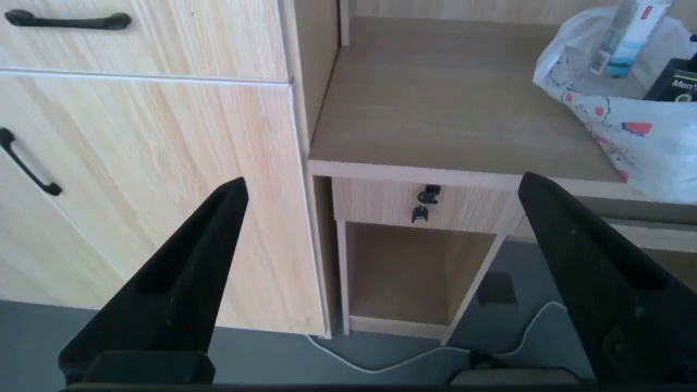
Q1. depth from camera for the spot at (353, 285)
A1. Looks like 38 inches.

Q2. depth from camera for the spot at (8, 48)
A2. Looks like 15 inches.

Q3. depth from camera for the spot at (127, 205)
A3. Looks like 23 inches.

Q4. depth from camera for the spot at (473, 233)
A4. Looks like 31 inches.

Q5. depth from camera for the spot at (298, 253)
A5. Looks like 26 inches.

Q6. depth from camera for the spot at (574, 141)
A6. Looks like 20 inches.

